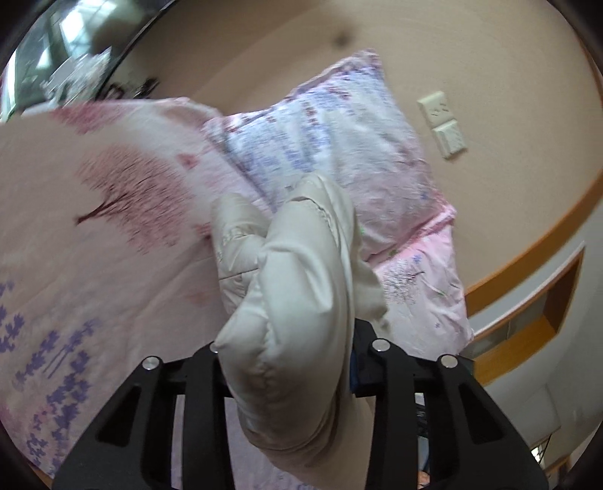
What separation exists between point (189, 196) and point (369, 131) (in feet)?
1.226

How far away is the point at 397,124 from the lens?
1.394ft

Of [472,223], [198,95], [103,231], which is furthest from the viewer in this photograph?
[472,223]

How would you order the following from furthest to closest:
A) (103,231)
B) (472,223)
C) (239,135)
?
(472,223)
(239,135)
(103,231)

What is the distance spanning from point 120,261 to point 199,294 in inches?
3.19

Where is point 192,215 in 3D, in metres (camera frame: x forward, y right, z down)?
(0.241, -0.120, -0.038)

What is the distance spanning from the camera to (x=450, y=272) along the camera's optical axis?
0.543 m

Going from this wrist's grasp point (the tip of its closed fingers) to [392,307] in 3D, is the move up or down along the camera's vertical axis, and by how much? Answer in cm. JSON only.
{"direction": "down", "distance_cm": 12.0}

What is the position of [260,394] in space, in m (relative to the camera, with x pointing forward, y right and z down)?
(0.065, -0.013, 0.047)

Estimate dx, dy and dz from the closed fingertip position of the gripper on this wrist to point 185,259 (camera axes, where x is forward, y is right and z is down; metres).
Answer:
(0.074, -0.108, -0.026)

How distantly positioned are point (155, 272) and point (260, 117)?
0.360m

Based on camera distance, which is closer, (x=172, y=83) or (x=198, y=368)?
(x=198, y=368)

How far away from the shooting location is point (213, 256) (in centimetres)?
24.2

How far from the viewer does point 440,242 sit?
1.811 feet

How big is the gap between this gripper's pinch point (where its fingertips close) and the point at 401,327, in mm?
582

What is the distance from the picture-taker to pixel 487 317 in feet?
2.623

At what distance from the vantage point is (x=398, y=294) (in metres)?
0.579

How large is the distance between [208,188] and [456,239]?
0.715 m

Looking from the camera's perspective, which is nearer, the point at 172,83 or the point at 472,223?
the point at 172,83

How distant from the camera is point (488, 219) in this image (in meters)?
0.583

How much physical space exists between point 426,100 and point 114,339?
2.326 feet

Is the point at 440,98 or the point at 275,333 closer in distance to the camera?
the point at 275,333

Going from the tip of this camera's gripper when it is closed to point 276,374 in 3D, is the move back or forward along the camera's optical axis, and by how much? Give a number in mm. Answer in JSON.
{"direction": "back", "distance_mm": 67}

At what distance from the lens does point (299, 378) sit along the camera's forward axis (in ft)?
0.218

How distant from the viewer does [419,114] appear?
18.42 inches

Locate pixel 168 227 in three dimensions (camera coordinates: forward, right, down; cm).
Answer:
(20.0, -12.8, -2.1)

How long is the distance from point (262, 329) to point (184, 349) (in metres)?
0.130
